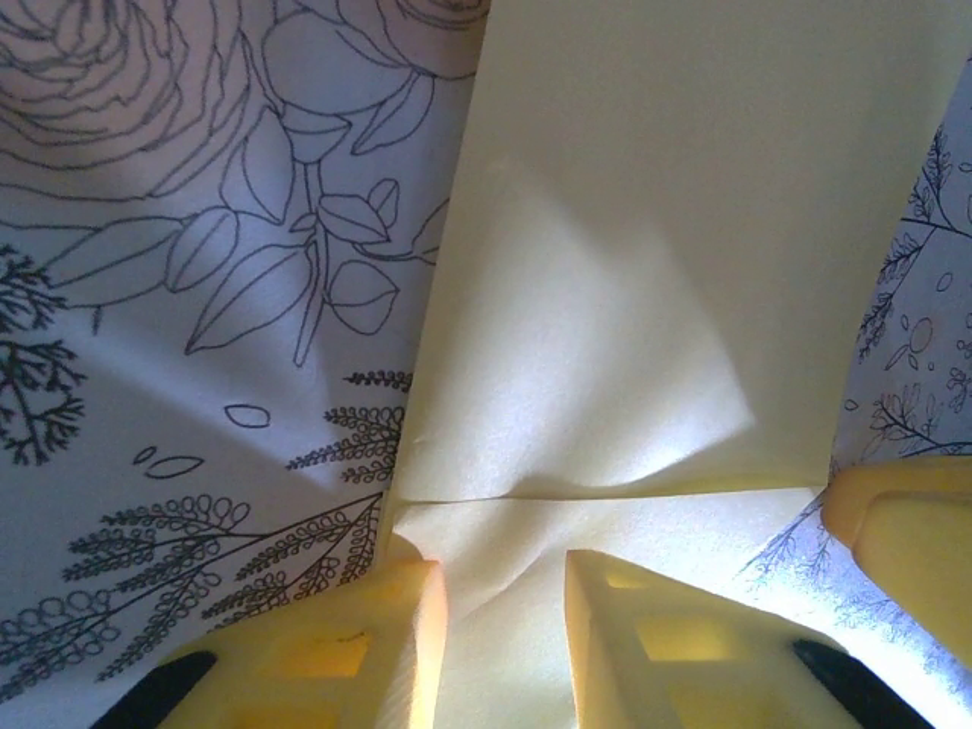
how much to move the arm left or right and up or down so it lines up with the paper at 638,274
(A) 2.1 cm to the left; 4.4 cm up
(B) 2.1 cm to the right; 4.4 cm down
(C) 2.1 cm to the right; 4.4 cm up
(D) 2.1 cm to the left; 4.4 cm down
C
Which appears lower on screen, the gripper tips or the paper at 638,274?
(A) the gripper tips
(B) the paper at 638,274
A
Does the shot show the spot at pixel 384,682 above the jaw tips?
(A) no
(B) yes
A
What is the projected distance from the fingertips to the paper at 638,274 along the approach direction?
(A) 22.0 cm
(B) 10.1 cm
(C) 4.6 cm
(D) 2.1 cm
D
